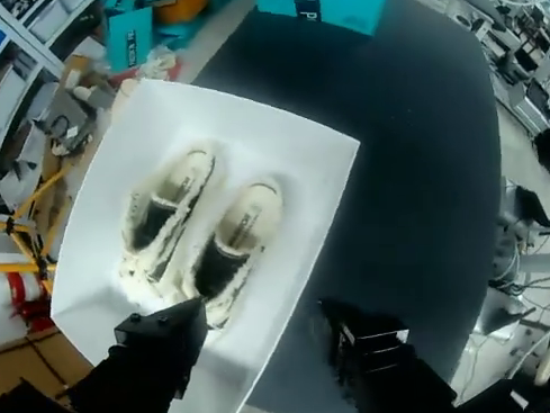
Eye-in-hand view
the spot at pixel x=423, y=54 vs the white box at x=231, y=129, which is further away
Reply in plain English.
Of the spot at pixel x=423, y=54 and the white box at x=231, y=129, the one farther from the camera is the spot at pixel x=423, y=54.

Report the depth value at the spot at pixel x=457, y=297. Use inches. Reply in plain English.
Looking through the camera, the spot at pixel x=457, y=297 is about 12.3 inches away.

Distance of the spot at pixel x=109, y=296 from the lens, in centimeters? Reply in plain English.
Relative to the camera, the spot at pixel x=109, y=296 sits at a depth of 33.8 centimeters.

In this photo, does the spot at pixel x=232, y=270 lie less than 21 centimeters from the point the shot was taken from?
No.

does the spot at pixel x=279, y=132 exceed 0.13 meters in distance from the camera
Yes.

